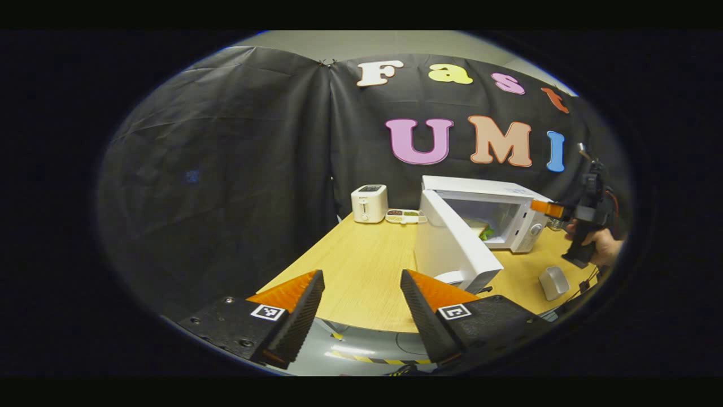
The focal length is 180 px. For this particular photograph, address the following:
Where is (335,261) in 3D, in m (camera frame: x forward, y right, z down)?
(0.527, -0.084, 0.193)

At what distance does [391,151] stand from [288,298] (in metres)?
0.845

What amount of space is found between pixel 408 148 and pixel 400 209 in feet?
1.176

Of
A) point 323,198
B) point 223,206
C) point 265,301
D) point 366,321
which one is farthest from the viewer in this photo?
point 323,198

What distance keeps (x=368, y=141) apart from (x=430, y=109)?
0.356 meters

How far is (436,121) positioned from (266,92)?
0.753 metres

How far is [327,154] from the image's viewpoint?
0.882 metres

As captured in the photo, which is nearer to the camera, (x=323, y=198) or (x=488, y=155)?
(x=488, y=155)

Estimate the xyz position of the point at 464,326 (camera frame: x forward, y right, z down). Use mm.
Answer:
(54, 45, 61)

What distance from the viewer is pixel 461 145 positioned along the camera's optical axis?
70.4cm

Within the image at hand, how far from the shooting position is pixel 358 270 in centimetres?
48.0

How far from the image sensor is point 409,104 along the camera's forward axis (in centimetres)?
70.2

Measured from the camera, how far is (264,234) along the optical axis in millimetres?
631

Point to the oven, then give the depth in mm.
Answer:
[497,212], 529 mm

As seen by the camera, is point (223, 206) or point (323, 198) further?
point (323, 198)

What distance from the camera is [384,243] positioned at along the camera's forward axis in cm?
62.1

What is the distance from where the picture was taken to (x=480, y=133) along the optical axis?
2.107 feet

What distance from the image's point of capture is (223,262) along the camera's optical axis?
47.2 cm
